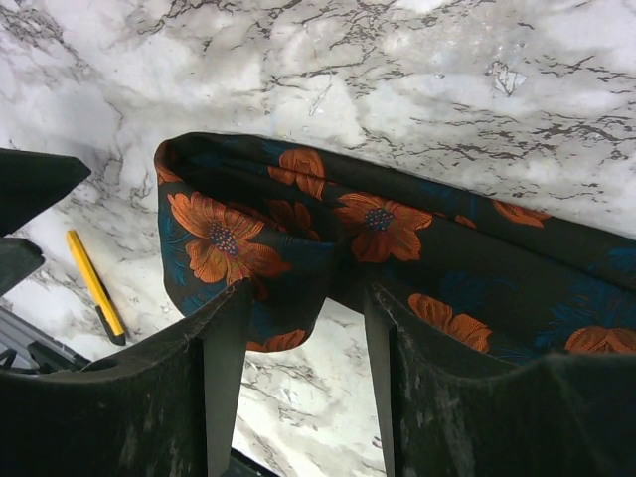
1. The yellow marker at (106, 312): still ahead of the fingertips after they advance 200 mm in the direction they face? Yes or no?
no
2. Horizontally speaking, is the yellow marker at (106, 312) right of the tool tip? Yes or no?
no
